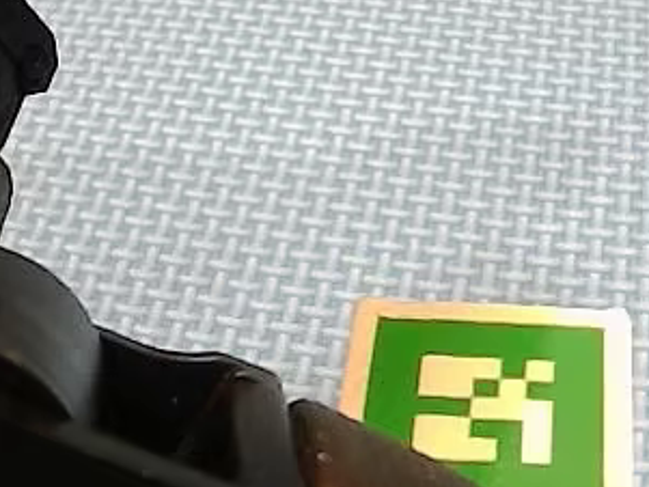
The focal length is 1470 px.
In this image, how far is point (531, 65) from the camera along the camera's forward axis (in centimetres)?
30.5

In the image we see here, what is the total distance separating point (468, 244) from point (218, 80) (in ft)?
0.229

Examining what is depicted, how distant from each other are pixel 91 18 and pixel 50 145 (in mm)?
47

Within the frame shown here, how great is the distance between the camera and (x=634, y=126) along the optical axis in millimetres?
290

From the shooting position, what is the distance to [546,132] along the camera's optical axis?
0.948 feet

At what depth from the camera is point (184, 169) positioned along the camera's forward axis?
28.1 cm

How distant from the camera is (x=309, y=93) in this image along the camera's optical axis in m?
0.299

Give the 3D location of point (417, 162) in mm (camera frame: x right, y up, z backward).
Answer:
(18, 16, -281)

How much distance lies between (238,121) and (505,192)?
0.056 metres

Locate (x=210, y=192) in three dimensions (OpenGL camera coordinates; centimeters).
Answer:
(-2.2, 1.0, -27.6)

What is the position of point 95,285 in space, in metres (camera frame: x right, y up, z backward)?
(-0.041, -0.007, -0.259)

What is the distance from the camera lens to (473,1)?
0.323m

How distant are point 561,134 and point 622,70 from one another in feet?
0.089

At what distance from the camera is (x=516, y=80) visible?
30.1 centimetres

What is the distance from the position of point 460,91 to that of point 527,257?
0.164 feet

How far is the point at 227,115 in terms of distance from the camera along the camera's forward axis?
29.4 centimetres

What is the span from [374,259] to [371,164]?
26mm

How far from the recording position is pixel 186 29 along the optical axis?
1.044ft
